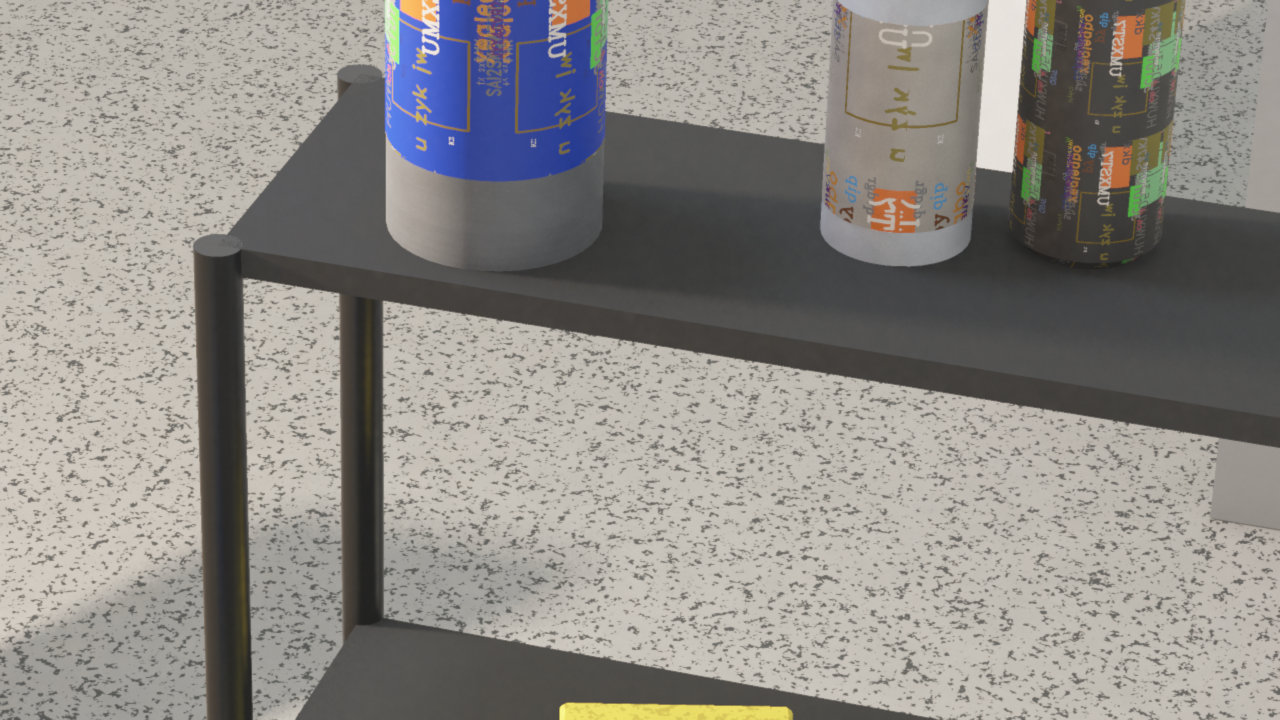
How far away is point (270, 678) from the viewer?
373.7cm

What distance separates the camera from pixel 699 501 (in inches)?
158.73

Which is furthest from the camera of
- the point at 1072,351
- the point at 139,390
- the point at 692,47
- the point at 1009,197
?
the point at 692,47

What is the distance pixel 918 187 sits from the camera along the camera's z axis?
161.1cm

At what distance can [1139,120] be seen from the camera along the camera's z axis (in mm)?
1594

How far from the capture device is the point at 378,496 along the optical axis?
6.129 ft

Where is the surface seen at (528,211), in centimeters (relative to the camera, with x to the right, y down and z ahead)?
(-4.4, -5.9, 160.4)

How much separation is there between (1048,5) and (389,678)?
19.04 inches

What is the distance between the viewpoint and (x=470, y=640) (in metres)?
1.889

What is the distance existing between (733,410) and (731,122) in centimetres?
68.0

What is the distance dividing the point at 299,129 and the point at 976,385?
10.604ft

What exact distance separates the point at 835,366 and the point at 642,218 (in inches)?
5.04

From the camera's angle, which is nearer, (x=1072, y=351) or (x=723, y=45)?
(x=1072, y=351)

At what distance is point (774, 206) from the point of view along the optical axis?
167.0 cm

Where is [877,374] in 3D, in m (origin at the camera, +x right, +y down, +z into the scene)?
(0.092, 0.006, 1.569)

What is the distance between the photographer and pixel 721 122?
4784 mm

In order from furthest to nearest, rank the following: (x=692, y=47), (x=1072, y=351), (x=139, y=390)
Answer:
(x=692, y=47) → (x=139, y=390) → (x=1072, y=351)

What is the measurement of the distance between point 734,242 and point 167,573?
91.09 inches

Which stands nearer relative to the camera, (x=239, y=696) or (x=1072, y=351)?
(x=1072, y=351)

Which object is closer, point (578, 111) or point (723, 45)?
point (578, 111)

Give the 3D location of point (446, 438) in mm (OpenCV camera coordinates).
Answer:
(-197, 80, 4126)

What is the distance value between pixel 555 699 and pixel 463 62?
0.388 metres

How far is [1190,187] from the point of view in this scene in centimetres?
467.0
